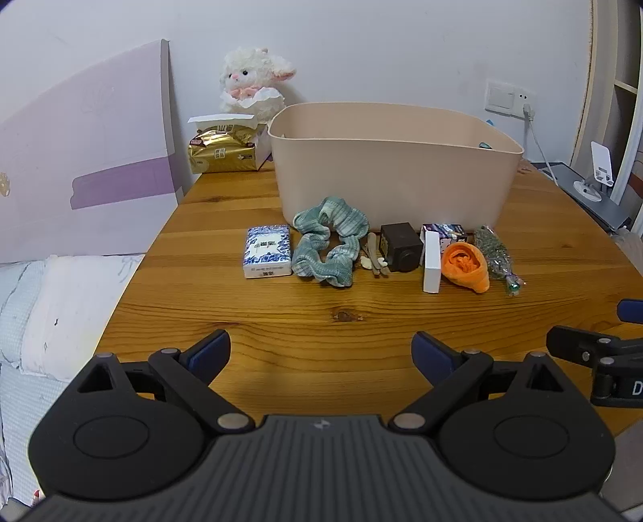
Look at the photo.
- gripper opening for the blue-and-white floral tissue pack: 5 cm
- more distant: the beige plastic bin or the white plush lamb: the white plush lamb
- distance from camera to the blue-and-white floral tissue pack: 30 cm
